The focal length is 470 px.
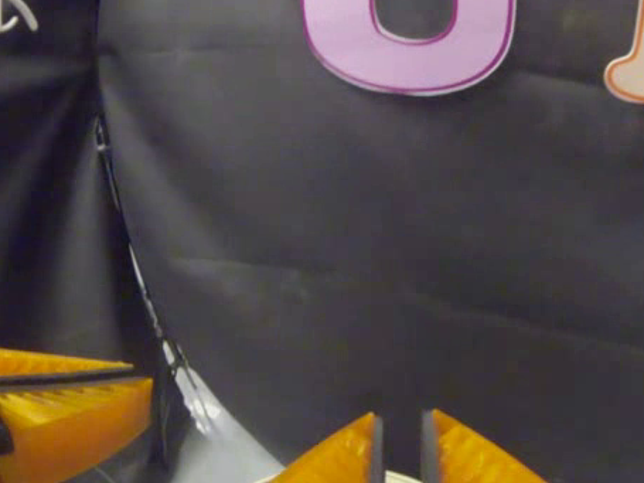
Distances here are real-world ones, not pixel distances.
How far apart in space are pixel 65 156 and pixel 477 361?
74.8 cm

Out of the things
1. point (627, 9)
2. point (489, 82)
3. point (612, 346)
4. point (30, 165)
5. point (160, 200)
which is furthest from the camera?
point (160, 200)

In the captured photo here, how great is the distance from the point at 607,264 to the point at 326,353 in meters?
0.46

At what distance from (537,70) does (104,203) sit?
716 millimetres

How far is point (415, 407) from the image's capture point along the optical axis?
2.325 ft

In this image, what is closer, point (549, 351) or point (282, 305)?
point (549, 351)

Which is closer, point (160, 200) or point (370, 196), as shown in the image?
point (370, 196)

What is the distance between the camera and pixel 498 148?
0.49 metres

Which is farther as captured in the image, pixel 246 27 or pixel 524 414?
pixel 524 414

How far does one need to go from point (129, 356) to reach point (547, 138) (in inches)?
33.93

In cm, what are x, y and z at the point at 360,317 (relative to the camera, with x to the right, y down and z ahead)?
(5.6, 13.1, 67.1)

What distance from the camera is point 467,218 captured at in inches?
21.41

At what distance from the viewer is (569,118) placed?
1.417 ft

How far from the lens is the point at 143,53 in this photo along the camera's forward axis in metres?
0.61

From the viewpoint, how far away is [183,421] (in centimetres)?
102.8

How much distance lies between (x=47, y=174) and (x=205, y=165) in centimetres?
27.2

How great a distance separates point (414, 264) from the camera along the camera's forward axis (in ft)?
1.97

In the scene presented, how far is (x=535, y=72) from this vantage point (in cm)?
42.6

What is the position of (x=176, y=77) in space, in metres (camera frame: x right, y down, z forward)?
(-0.227, -0.273, 0.612)

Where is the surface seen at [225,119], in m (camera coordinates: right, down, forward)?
(-0.142, -0.195, 0.616)

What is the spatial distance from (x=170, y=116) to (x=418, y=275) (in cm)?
45.6

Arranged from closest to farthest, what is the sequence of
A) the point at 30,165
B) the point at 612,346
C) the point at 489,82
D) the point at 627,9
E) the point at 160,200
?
1. the point at 627,9
2. the point at 489,82
3. the point at 612,346
4. the point at 30,165
5. the point at 160,200

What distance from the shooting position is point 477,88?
468 millimetres
